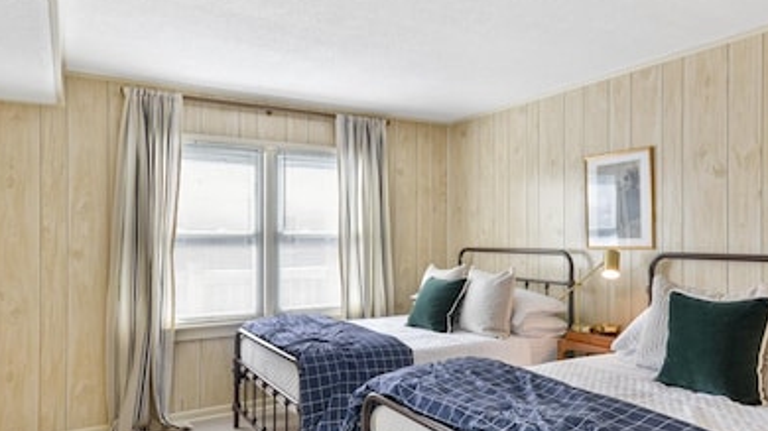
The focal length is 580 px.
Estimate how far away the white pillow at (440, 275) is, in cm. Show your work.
Edges: (419, 280), (468, 268)
Actual size ≈ 37.8 cm
Size in the image = √((468 - 419)² + (280 - 268)²) = 50 px
Depth = focal length × actual size / size in the image = 580 × 37.8 / 50 = 438.5 cm
